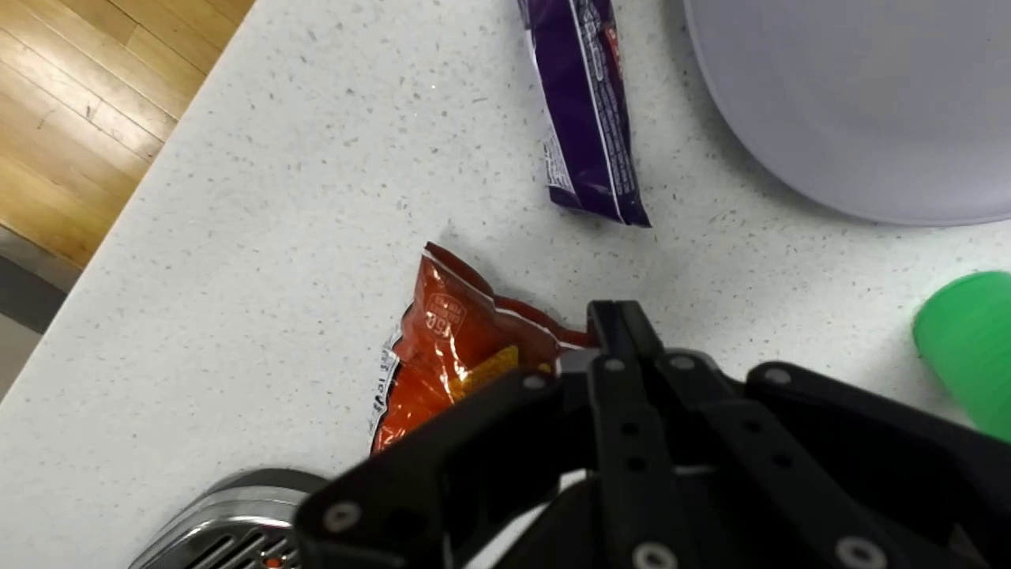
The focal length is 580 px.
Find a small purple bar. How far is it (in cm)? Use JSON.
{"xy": [570, 24], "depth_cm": 20.1}
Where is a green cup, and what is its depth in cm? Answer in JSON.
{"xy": [964, 318], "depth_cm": 27.8}
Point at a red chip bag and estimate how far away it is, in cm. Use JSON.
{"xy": [471, 334], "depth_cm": 25.4}
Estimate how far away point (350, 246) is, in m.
0.29
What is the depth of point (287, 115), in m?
0.25
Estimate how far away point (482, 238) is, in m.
0.28
